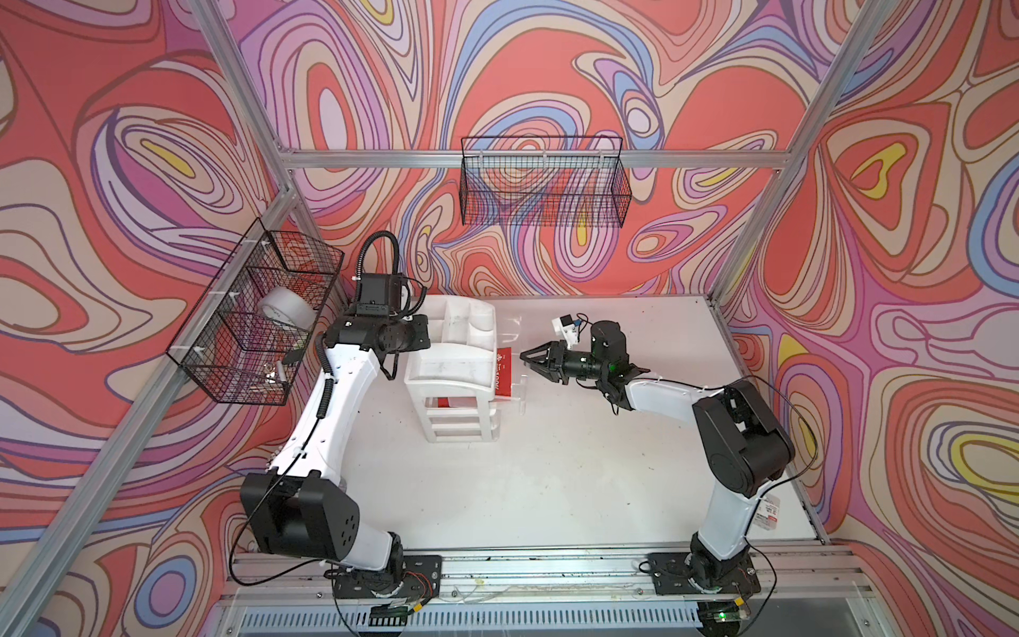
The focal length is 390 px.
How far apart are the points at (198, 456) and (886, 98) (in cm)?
138.5
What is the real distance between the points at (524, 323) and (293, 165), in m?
0.654
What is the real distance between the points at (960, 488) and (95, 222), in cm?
128.6
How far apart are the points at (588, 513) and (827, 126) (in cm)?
97.6
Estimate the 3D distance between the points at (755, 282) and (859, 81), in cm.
47.2
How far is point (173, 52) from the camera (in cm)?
63.0
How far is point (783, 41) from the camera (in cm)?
76.0
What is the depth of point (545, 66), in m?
0.799
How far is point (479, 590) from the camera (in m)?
0.743
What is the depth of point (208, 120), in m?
0.716
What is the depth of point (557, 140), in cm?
91.5
